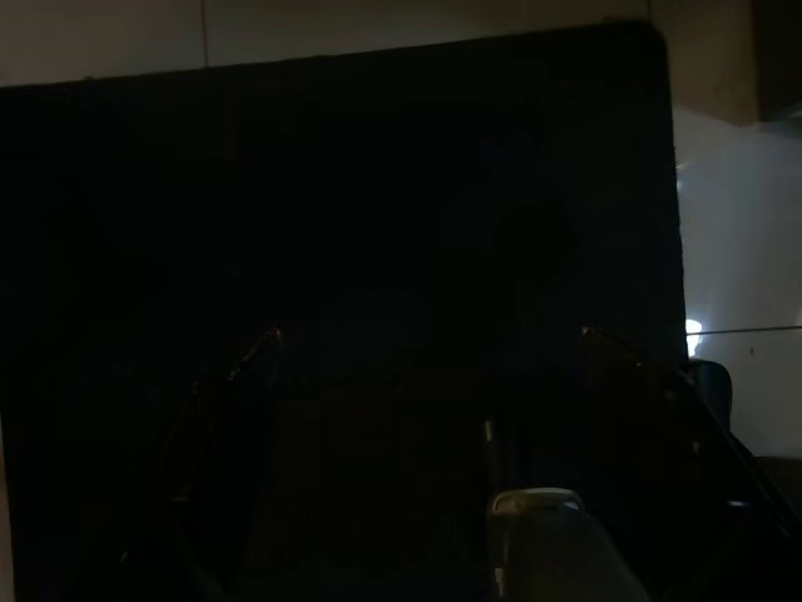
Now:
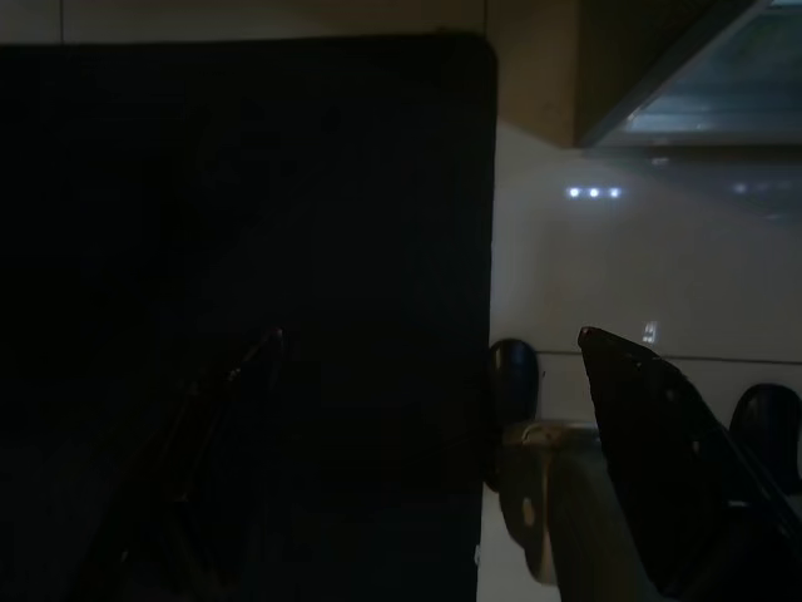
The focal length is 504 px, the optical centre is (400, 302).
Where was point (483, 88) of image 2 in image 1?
[652, 72]
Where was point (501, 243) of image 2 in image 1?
[690, 229]
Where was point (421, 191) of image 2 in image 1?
[600, 182]
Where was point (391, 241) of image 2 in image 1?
[574, 237]
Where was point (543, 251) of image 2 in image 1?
[734, 232]
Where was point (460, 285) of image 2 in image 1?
[652, 276]
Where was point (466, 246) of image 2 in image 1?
[654, 235]
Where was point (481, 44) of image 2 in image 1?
[646, 28]
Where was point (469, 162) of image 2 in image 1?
[647, 148]
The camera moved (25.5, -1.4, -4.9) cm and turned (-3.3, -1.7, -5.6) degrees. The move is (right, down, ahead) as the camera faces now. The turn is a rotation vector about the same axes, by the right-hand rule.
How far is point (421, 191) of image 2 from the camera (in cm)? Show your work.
Same point in image 1: (600, 182)
Lens distortion: small
With the camera's turn undone = (600, 182) rotated by (3.3, 1.7, 5.6) degrees = (633, 171)
Shift in x = 633 - 421 = 212 px
Pixels from centre = 633 - 400 = 233 px
Depth = (focal length × move right - pixels from centre × move ahead) / shift = (504 × 25.5 - 233 × (-4.9)) / 212 = (12852 - (-1141.7)) / 212 = 13993.7 / 212 = 66.0 cm
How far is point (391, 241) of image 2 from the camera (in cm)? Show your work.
Same point in image 1: (574, 237)
Lens distortion: small
With the camera's turn undone = (574, 237) rotated by (3.3, 1.7, 5.6) degrees = (599, 225)
Shift in x = 599 - 391 = 208 px
Pixels from centre = 599 - 400 = 199 px
Depth = (focal length × move right - pixels from centre × move ahead) / shift = (504 × 25.5 - 199 × (-4.9)) / 208 = (12852 - (-975.1)) / 208 = 13827.1 / 208 = 66.5 cm
